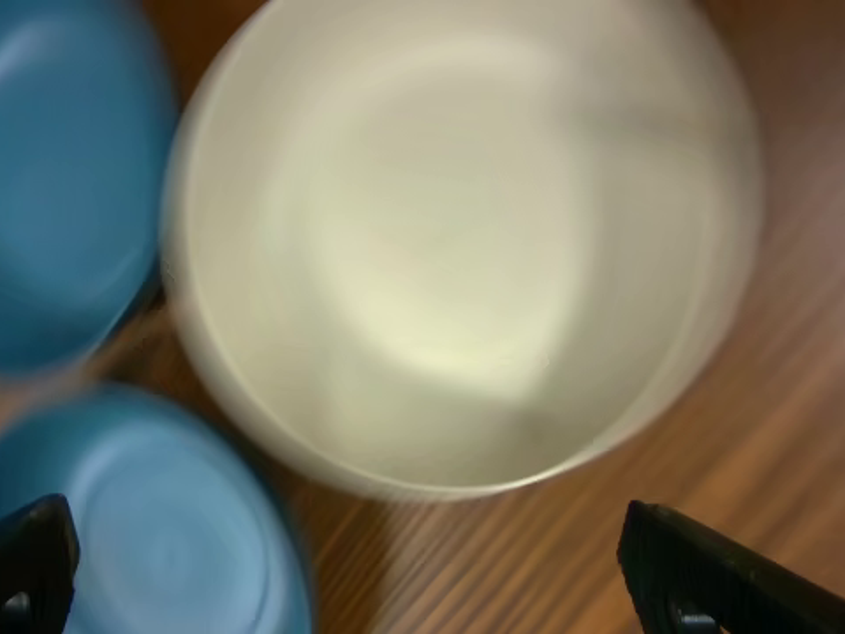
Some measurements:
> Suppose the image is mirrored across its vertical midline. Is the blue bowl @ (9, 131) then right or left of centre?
right
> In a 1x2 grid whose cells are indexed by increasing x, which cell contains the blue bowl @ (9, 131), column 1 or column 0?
column 0
